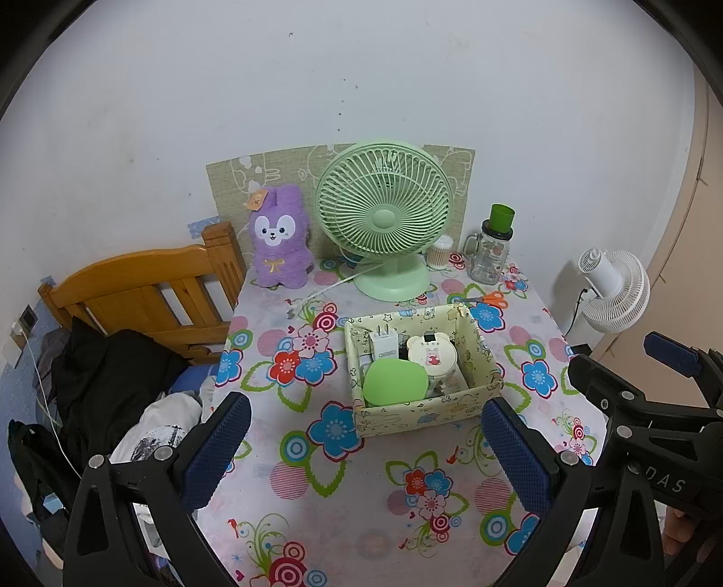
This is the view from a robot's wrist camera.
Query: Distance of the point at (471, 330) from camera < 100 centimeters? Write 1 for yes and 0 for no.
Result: 1
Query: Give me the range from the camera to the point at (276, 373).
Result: 45.9 centimeters
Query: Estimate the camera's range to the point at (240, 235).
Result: 60.8 centimeters
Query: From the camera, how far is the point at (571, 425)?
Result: 35.8 centimeters
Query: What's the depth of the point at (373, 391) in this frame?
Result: 37.9 centimeters
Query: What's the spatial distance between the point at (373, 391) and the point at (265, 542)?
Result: 27.2 centimeters
